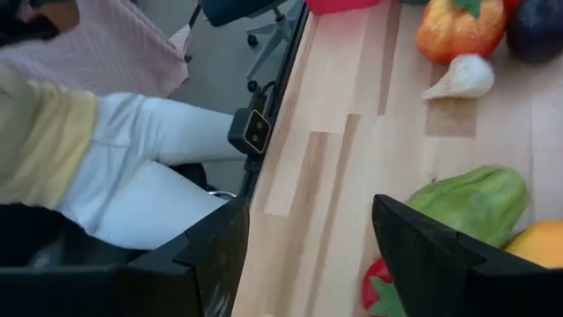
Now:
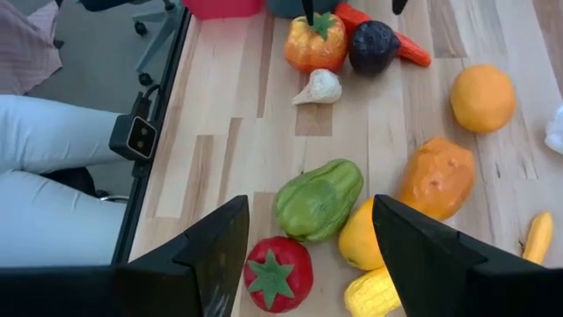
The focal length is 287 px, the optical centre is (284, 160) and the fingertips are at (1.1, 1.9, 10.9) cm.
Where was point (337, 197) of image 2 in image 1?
[493, 214]
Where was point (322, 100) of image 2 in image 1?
[465, 94]
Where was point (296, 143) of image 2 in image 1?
[427, 144]
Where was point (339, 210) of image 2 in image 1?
[495, 230]
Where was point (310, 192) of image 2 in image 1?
[454, 203]
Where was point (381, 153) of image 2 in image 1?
[556, 162]
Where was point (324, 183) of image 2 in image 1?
[473, 194]
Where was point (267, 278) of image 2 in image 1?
[392, 302]
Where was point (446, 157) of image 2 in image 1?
out of view
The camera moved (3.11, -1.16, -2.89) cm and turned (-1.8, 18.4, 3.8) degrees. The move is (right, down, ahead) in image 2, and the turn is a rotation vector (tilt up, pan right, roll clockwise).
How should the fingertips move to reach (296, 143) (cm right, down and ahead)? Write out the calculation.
Same point in image 1: (427, 144)
Lens distortion: small
With the camera's turn undone = (427, 144) rotated by (1.8, -18.4, -3.8) degrees = (324, 131)
Parallax in x = 324 - 296 = 28 px
Pixels from centre = 324 - 284 = 40 px
Depth = (focal length * move right - pixels from centre * move ahead) / parallax = (287 * 3.11 - 40 * (-2.89)) / 28 = (892.57 - (-115.6)) / 28 = 1008.17 / 28 = 36.0 cm
Right of the camera = (x - centre x) * depth / focal length = (296 - 284) * 36.0 / 287 = 1.5 cm
Down from the camera = (y - centre y) * depth / focal length = (143 - 160) * 36.0 / 287 = -2.1 cm
Offset = (right, down, depth) - fingertips = (1.5, -2.1, 36.0) - (1.1, 1.9, 10.9) = (0.4, -4.0, 25.1) cm
Is that point where the fingertips would close? no
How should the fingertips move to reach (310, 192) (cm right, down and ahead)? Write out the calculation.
Same point in image 1: (454, 203)
Lens distortion: small
With the camera's turn undone = (454, 203) rotated by (1.8, -18.4, -3.8) degrees = (348, 182)
Parallax in x = 348 - 310 = 38 px
Pixels from centre = 348 - 284 = 64 px
Depth = (focal length * move right - pixels from centre * move ahead) / parallax = (287 * 3.11 - 64 * (-2.89)) / 38 = (892.57 - (-184.96)) / 38 = 1077.53 / 38 = 28.4 cm
Right of the camera = (x - centre x) * depth / focal length = (310 - 284) * 28.4 / 287 = 2.6 cm
Down from the camera = (y - centre y) * depth / focal length = (192 - 160) * 28.4 / 287 = 3.2 cm
Offset = (right, down, depth) - fingertips = (2.6, 3.2, 28.4) - (1.1, 1.9, 10.9) = (1.5, 1.3, 17.5) cm
Is that point where the fingertips would close? no
